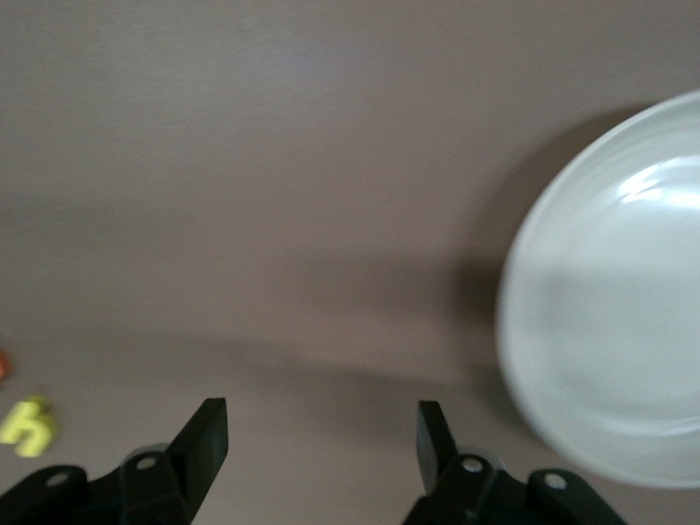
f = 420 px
At what distance from the camera does the beige plate at (613, 340) appear? In metres, please. It may not be in the frame, in which case answer "null".
0.227 meters
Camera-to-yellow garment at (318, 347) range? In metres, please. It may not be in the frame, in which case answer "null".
null
